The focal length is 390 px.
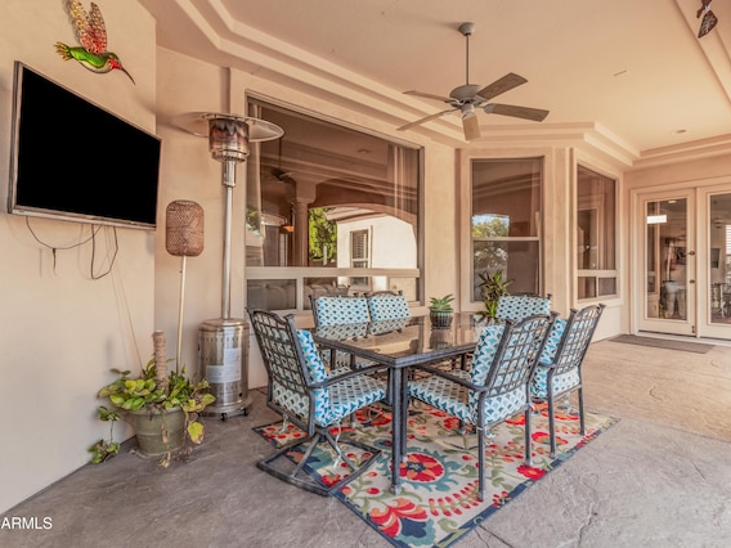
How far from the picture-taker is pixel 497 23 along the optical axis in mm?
3054

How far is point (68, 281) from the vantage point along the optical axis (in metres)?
2.20

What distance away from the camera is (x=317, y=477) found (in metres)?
2.17

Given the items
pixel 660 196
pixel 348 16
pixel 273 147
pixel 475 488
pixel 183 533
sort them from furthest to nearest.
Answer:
pixel 660 196
pixel 273 147
pixel 348 16
pixel 475 488
pixel 183 533

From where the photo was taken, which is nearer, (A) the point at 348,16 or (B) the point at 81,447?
(B) the point at 81,447

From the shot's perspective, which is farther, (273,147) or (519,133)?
(519,133)

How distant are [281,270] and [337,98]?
6.22 ft

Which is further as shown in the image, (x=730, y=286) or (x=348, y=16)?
(x=730, y=286)

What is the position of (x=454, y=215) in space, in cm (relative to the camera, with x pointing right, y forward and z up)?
(127, 555, 83)

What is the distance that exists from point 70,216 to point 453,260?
14.6 feet

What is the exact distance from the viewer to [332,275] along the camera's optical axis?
428 centimetres

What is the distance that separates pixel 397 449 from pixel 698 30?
12.7ft

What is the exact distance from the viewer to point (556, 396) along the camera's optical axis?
2.51m

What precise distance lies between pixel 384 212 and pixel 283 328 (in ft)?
10.5

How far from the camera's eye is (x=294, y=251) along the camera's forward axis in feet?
13.2

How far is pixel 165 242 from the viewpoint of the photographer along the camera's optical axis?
3.01 m

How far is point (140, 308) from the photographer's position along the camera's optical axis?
269 centimetres

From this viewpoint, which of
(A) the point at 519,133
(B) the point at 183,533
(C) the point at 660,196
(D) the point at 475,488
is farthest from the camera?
(C) the point at 660,196

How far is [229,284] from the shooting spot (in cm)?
327

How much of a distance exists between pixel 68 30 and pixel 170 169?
1.14m

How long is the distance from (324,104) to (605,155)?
14.6 feet

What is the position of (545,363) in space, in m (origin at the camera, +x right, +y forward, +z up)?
(1.23, 2.66, -0.61)

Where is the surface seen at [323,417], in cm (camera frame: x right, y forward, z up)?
(-22, 203, -74)
